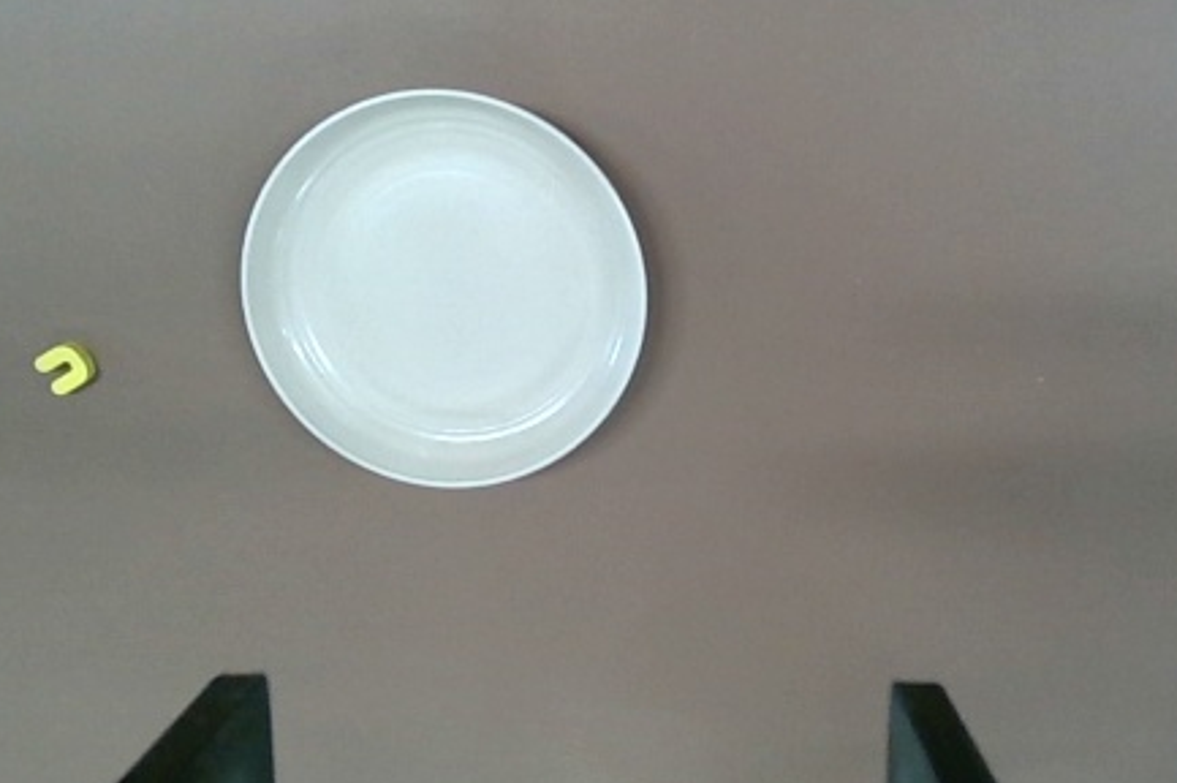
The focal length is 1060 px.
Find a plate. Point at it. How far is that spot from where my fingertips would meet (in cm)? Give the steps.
Where the fingertips would meet: at (590, 705), depth ≈ 16.4 cm
Plate: at (444, 270), depth ≈ 53.2 cm
Ahead = object depth - fingertip depth = 53.2 - 16.4 = 36.8 cm
Right of the fingertips ≈ -9.8 cm
Down from the fingertips ≈ -8.6 cm
Total distance = sqrt(ahead^2 + right^2 + down^2) = sqrt(36.8^2 + (-9.8)^2 + (-8.6)^2) = 39.0 cm
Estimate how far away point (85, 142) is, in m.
0.526
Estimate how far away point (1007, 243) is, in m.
0.525
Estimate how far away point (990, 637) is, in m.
0.577
